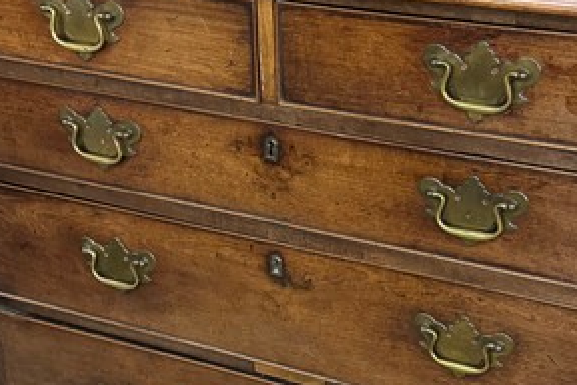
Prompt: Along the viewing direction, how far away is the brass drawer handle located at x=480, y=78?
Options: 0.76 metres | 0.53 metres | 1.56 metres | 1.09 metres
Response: 1.56 metres

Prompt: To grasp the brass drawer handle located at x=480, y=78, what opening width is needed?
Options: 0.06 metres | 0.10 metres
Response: 0.10 metres

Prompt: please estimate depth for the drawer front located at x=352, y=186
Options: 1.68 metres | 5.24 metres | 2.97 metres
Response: 1.68 metres

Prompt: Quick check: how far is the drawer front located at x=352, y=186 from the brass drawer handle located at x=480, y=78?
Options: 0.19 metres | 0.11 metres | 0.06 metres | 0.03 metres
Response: 0.19 metres

